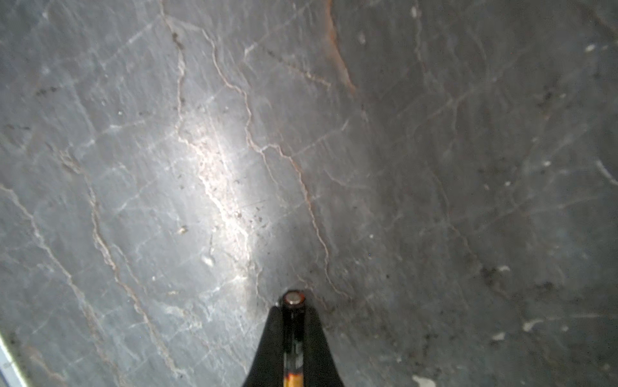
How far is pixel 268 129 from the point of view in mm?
85

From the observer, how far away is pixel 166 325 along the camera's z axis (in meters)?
0.103

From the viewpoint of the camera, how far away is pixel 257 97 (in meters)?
0.083

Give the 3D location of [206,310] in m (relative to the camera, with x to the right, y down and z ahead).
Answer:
(-0.041, 0.051, 0.101)

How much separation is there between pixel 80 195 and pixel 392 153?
132mm

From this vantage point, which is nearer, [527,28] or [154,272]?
[527,28]

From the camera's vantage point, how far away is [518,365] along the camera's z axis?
0.097 metres

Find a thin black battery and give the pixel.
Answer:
(293, 322)

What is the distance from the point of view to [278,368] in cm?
6.1

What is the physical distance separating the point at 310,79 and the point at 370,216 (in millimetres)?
55

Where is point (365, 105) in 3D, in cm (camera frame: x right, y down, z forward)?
(2.6, -3.1, 8.1)

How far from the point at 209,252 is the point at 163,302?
34 millimetres

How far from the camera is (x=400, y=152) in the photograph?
0.083 m

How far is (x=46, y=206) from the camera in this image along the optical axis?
95 mm

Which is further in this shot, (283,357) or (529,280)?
(529,280)

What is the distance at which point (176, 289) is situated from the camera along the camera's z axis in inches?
3.91

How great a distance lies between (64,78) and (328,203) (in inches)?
4.51
